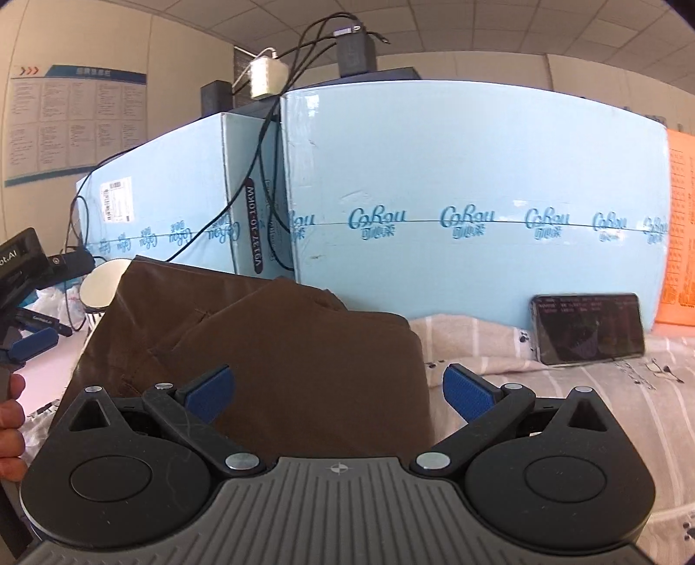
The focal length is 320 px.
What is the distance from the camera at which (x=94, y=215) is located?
48.5cm

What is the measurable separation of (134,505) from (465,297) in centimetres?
30.2

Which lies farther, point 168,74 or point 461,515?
point 168,74

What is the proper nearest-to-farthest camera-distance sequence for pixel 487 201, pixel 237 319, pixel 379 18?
pixel 237 319, pixel 487 201, pixel 379 18

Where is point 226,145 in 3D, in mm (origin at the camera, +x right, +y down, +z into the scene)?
(-118, -153, 310)

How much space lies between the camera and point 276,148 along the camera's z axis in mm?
360

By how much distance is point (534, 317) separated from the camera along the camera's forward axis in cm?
27.8

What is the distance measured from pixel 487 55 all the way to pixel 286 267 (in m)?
3.97

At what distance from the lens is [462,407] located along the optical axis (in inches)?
4.12

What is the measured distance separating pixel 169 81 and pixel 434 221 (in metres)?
2.81

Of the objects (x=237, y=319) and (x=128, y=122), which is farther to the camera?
(x=128, y=122)

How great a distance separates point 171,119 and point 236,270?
255.8cm

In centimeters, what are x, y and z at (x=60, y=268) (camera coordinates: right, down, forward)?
(-17.0, -1.3, 14.6)

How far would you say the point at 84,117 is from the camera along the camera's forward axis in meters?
1.42

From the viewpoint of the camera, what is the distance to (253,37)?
2.51 metres

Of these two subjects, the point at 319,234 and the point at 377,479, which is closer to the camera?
the point at 377,479

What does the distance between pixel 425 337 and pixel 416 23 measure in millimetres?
3394

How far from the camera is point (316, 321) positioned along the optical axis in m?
0.26

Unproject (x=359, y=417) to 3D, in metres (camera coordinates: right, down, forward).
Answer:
(0.014, 0.078, 0.190)

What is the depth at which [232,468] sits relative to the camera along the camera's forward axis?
5.4 cm

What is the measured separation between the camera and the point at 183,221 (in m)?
0.37

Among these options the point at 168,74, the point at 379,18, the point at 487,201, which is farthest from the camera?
the point at 379,18

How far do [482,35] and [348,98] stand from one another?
11.765 feet
